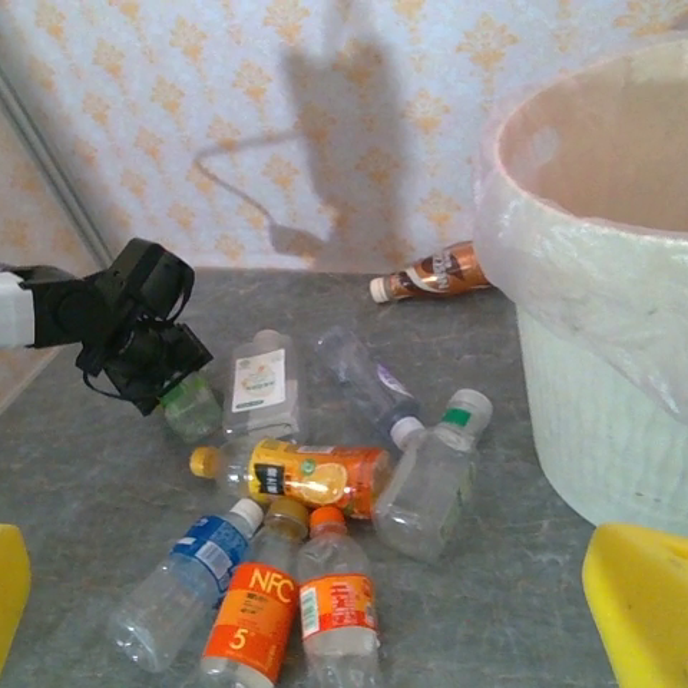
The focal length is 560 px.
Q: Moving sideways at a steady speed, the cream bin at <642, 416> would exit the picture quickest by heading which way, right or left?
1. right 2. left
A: 1. right
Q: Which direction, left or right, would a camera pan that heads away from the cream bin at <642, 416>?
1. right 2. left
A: 2. left
